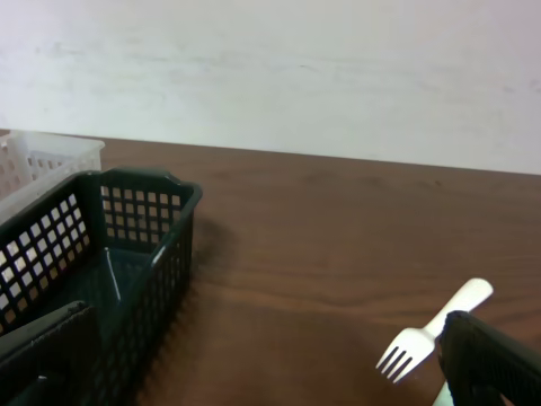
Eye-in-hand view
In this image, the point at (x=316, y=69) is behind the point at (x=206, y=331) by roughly 9 in.
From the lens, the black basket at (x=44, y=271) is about 12 in away.
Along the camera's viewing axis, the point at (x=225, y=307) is 13 in out.
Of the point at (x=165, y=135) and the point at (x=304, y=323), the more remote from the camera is the point at (x=165, y=135).
